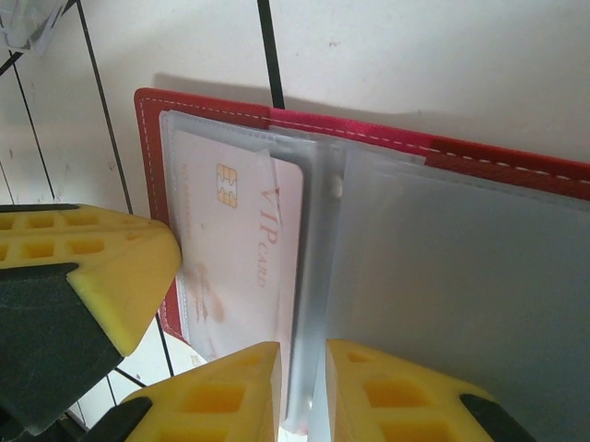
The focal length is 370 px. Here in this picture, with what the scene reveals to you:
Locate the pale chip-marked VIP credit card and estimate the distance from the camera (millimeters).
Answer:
(241, 249), 106 millimeters

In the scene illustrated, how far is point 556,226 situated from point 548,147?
1.4 centimetres

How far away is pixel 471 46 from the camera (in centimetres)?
6.7

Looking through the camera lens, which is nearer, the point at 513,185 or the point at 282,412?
the point at 513,185

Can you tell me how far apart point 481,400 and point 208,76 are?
10.9 cm

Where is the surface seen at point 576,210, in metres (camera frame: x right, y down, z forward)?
(0.047, -0.002, 0.059)

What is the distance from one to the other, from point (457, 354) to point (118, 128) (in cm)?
15.2

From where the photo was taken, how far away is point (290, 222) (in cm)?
9.0

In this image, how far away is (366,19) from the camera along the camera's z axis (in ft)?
0.25

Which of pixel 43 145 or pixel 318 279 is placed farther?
pixel 43 145

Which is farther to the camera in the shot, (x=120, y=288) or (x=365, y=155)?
(x=120, y=288)

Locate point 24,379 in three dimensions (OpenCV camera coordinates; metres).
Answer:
(-0.075, 0.043, 0.100)

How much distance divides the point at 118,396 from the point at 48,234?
0.631ft

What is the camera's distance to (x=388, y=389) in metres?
0.07

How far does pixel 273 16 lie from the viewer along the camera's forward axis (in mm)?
92

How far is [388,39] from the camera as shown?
0.248 feet

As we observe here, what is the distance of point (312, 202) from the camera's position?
0.283 ft

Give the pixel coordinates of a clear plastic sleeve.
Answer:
(313, 277)

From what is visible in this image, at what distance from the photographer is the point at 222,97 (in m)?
0.11
